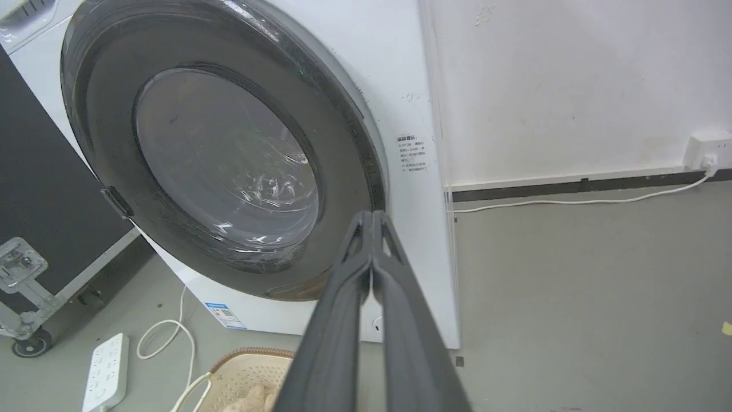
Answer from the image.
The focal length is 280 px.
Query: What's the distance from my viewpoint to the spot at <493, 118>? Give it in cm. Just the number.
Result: 78.8
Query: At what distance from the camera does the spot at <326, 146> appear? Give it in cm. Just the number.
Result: 30.7
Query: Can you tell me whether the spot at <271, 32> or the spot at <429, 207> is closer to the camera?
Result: spot at <271, 32>
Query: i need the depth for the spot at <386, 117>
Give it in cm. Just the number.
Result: 30.8
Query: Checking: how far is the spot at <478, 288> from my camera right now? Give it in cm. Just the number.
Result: 69.2
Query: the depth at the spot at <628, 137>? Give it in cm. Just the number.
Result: 73.5
